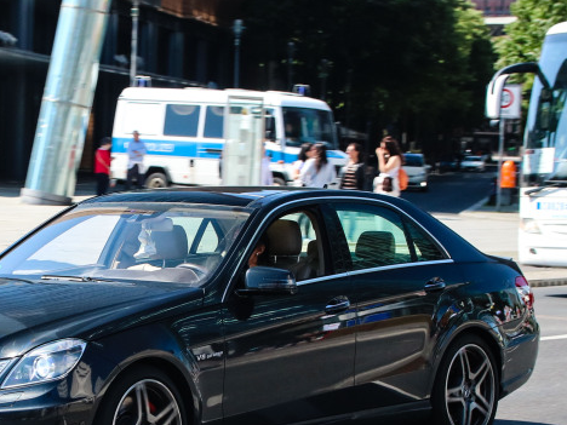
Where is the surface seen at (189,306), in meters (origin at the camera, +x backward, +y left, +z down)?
(-7.81, 0.44, 0.45)

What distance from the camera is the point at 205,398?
25.5 feet

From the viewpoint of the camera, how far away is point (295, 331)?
837 cm

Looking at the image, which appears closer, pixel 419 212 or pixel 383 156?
pixel 419 212

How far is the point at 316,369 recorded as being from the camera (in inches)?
335

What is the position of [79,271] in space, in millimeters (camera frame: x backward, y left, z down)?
(-8343, 1037, 300)

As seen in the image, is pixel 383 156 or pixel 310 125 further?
pixel 310 125

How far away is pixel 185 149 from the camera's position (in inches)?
1676

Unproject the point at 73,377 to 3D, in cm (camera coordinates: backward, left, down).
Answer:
(-712, 91, 72)

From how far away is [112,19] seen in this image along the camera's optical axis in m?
64.6

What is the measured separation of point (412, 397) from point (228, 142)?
32.5 meters

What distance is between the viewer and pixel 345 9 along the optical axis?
239 ft

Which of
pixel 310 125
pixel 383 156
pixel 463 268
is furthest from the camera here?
pixel 310 125

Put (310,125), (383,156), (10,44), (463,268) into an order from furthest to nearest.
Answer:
(10,44), (310,125), (383,156), (463,268)

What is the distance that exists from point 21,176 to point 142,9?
1222 centimetres

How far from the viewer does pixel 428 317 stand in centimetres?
933

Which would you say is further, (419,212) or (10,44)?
(10,44)

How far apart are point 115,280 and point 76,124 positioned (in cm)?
3149

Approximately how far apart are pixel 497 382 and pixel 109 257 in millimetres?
2753

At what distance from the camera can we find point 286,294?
8334 millimetres

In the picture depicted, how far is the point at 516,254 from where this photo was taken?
2848cm

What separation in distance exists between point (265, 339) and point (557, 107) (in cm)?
1407

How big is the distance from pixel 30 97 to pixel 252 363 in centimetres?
5089
